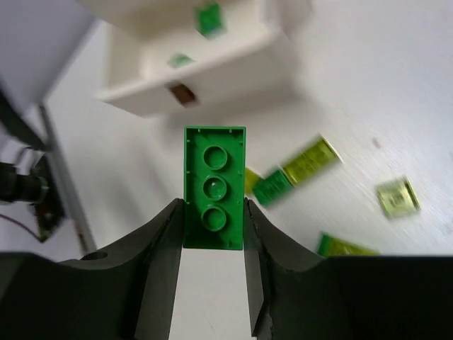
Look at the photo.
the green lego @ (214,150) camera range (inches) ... 5.7
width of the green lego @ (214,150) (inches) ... 1.2
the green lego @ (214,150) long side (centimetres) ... 6.3
